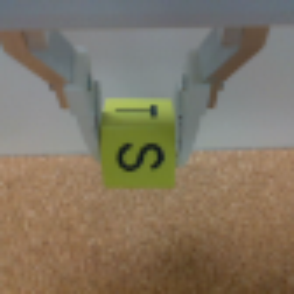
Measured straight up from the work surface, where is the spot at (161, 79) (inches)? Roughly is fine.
3 inches

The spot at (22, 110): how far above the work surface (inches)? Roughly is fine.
2 inches

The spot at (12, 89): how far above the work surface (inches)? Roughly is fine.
3 inches

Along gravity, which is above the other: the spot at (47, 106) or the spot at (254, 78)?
the spot at (254, 78)

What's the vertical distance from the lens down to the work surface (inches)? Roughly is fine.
10 inches

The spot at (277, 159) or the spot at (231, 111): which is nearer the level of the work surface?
the spot at (277, 159)

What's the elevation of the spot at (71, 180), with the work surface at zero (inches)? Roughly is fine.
0 inches

